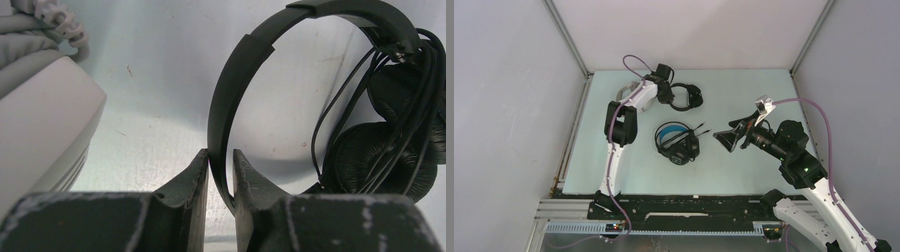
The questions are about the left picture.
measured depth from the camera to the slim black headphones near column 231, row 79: 4 inches.
